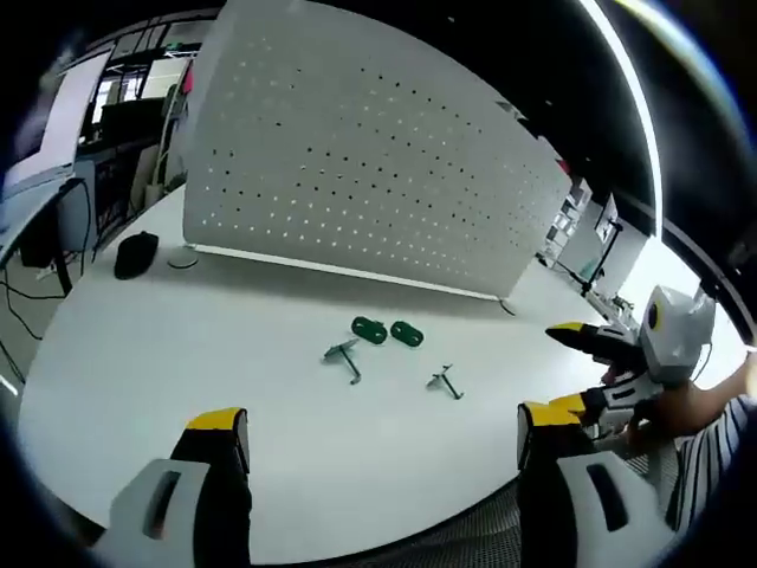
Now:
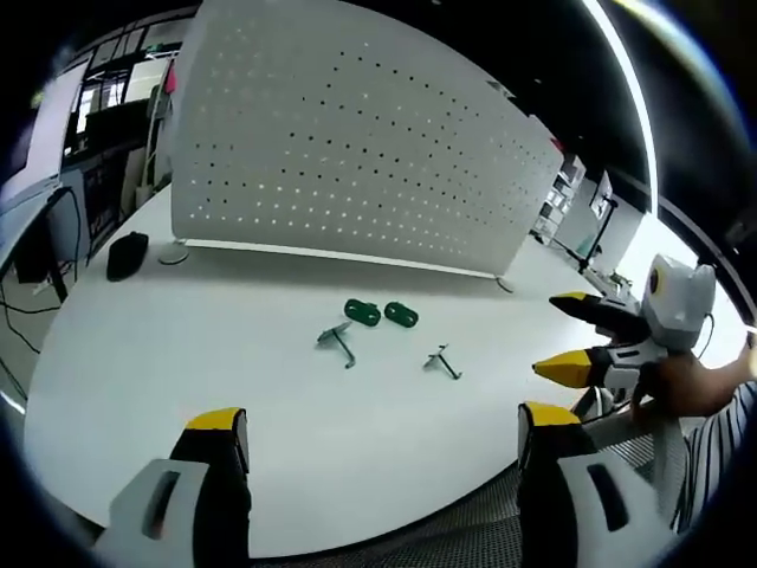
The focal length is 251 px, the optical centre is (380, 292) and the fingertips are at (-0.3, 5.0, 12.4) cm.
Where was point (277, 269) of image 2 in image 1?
[286, 281]
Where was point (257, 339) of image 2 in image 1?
[264, 350]
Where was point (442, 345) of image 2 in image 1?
[445, 365]
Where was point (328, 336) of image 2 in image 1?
[334, 352]
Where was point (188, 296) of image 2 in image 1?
[196, 302]
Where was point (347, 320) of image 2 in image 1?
[354, 337]
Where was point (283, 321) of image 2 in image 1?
[290, 334]
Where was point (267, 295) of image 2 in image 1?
[276, 307]
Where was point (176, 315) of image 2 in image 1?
[184, 320]
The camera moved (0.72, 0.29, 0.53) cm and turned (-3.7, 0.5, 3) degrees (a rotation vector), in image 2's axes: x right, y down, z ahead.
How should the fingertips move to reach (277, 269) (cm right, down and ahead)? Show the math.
In image 1: (286, 281)
Lens distortion: small
With the camera's turn undone = (286, 281) rotated by (3.7, -0.5, -3) degrees = (282, 270)
Parallax in x = 282 - 277 = 5 px, too small to triangulate
Estimated depth ≈ 32.9 cm
Right of the camera ≈ -14.4 cm
Down from the camera ≈ -3.2 cm
Offset = (right, down, depth) - fingertips = (-14.4, -3.2, 32.9) - (-0.3, 5.0, 12.4) = (-14.1, -8.2, 20.5) cm
Between the fingers? no
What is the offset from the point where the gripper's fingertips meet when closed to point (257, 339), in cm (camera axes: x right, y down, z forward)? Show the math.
In image 1: (264, 350)
Lens distortion: small
With the camera's turn undone = (264, 350) rotated by (3.7, -0.5, -3) degrees = (266, 339)
Parallax in x = 266 - 257 = 9 px, too small to triangulate
Estimated depth ≈ 22.8 cm
Right of the camera ≈ -12.4 cm
Down from the camera ≈ 4.7 cm
Offset = (right, down, depth) - fingertips = (-12.4, 4.7, 22.8) - (-0.3, 5.0, 12.4) = (-12.1, -0.3, 10.4) cm
Between the fingers? no
